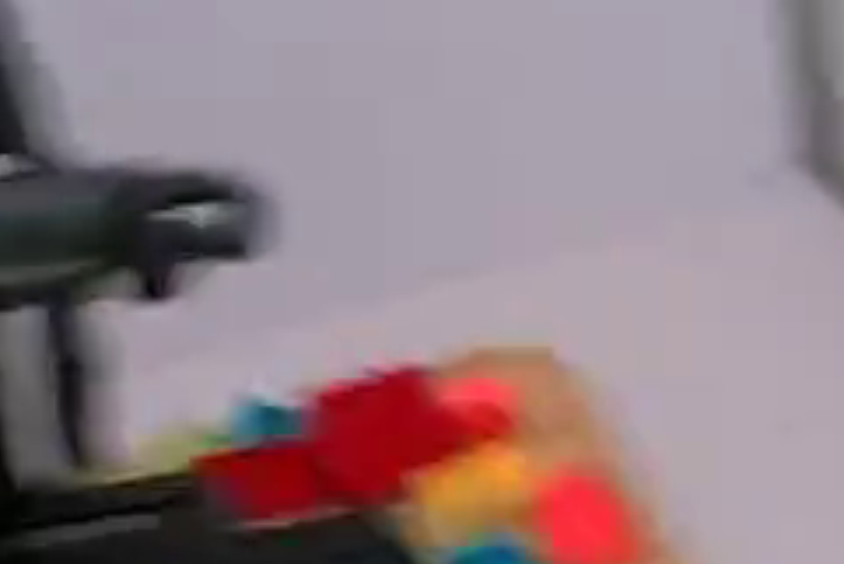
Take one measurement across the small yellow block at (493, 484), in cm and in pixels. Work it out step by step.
Physical size ≈ 5.5 cm
Endpoints: (418, 514), (535, 468)
Size in pixels = √((535 − 418)² + (514 − 468)²) = 126 px
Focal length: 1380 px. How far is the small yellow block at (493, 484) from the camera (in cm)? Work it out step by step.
Distance from the camera = focal length × physical size ÷ size in pixels = 1380 × 5.5 ÷ 126 = 60.2 cm
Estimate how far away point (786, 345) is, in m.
0.669
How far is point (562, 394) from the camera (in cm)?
66.3
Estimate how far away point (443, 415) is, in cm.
64.1
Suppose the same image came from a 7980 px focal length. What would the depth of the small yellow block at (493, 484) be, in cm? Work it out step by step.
Distance from the camera = focal length × physical size ÷ size in pixels = 7980 × 5.5 ÷ 126 = 348.3 cm
